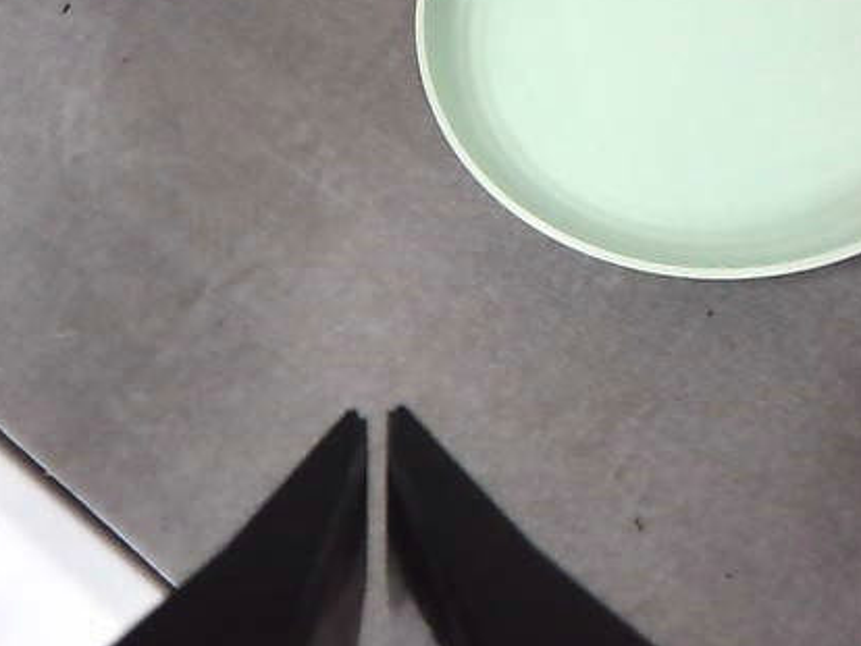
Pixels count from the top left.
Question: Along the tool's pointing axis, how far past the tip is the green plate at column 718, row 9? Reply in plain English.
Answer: The approach-axis offset between the TCP and the green plate at column 718, row 9 is 23.9 centimetres.

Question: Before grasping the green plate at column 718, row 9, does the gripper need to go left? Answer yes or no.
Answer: no

